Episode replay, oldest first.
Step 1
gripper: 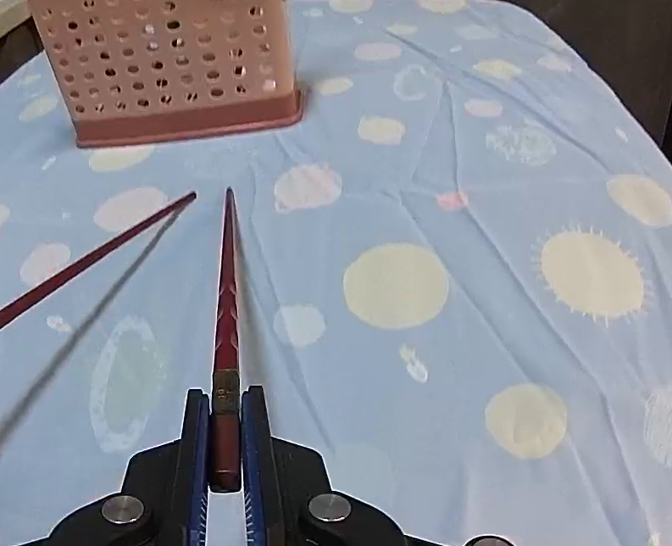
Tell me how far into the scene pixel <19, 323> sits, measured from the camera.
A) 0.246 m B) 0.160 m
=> A
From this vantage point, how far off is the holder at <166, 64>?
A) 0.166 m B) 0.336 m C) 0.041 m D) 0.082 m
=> B
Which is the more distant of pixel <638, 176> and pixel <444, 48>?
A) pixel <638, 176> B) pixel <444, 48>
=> B
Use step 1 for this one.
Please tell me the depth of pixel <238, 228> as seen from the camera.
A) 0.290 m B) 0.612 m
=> A
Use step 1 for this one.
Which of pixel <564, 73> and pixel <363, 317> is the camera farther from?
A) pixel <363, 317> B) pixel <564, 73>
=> B
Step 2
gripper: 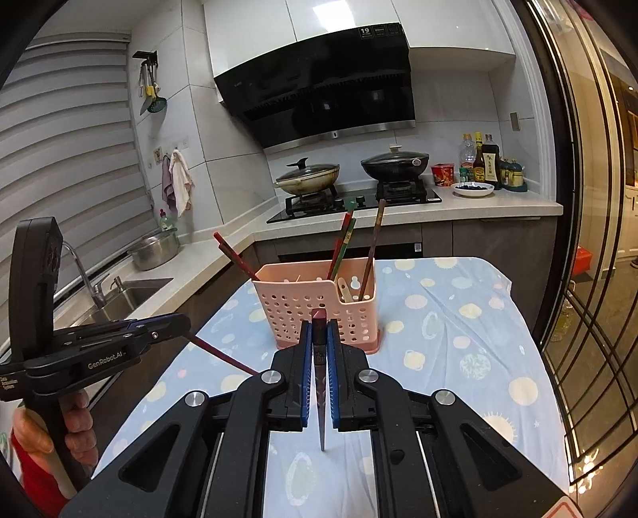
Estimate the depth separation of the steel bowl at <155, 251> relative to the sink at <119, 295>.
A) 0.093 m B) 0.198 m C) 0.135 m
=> C
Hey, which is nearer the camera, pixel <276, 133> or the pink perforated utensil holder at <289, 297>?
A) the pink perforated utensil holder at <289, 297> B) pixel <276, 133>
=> A
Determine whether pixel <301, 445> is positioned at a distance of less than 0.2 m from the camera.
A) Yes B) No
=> B
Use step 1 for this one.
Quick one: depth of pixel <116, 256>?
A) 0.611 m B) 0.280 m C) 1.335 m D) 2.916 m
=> B
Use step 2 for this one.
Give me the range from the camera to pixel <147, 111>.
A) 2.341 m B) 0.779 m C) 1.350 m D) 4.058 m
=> B
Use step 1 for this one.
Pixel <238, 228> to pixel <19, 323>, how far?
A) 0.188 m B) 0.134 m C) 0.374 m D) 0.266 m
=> B
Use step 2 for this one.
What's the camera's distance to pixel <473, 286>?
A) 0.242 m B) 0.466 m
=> B
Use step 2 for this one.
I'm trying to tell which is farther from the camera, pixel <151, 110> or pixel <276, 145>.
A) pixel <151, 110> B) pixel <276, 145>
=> B
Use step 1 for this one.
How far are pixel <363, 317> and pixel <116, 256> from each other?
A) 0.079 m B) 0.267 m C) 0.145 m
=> C
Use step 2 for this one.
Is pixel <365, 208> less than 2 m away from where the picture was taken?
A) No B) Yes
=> B
